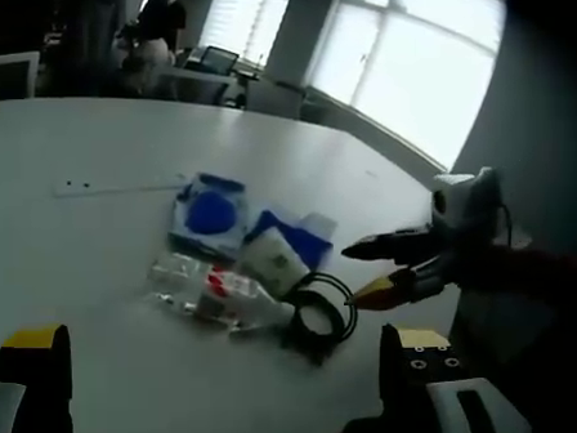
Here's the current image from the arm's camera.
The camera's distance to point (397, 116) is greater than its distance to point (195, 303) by 2.07 m.
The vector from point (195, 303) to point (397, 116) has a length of 2.60 m.
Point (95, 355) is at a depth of 0.20 m.
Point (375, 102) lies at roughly 2.51 m from the camera.
